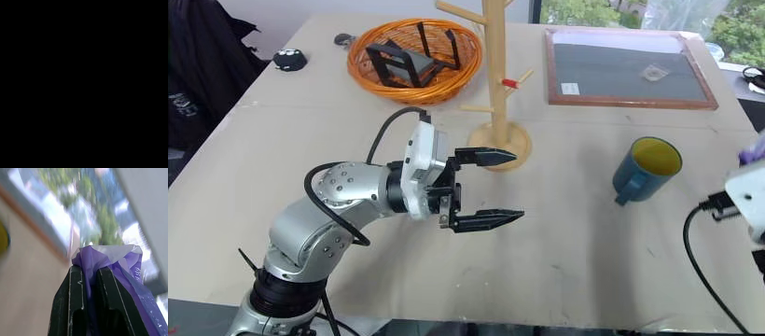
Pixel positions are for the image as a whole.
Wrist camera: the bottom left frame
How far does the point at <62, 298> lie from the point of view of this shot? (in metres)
0.06 m
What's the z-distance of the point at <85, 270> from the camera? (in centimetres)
8 cm
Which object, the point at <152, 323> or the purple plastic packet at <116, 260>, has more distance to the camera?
The purple plastic packet at <116, 260>
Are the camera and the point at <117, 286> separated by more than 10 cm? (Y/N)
N
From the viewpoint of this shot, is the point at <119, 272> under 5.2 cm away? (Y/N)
N
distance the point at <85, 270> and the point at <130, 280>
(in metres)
0.04 m
